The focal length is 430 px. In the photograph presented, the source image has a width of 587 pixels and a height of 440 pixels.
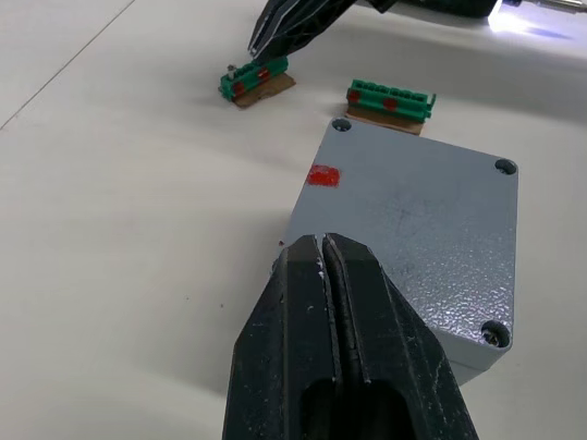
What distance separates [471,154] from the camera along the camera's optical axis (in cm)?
15.9

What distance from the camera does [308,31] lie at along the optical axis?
23.4 cm

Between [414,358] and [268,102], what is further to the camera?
[268,102]

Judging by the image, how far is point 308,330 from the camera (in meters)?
0.06

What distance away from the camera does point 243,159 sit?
0.730 ft

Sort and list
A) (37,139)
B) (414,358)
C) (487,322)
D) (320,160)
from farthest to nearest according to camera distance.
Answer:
(37,139), (320,160), (487,322), (414,358)

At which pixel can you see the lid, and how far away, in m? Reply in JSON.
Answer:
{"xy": [422, 237], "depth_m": 0.136}

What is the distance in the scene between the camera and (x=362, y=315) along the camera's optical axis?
0.07 m

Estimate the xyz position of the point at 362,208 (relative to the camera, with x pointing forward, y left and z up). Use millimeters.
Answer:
(142, -22, 4)

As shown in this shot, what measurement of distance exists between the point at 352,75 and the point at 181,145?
0.11 m

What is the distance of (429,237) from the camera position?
0.448 ft

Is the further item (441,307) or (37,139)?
(37,139)

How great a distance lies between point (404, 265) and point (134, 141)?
162 millimetres

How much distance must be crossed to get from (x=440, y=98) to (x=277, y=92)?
0.10 meters

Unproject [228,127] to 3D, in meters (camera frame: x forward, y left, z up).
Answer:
(0.235, 0.036, 0.051)

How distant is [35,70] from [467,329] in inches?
11.25

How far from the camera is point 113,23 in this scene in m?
0.29

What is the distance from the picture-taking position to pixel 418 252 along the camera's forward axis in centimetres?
13.2
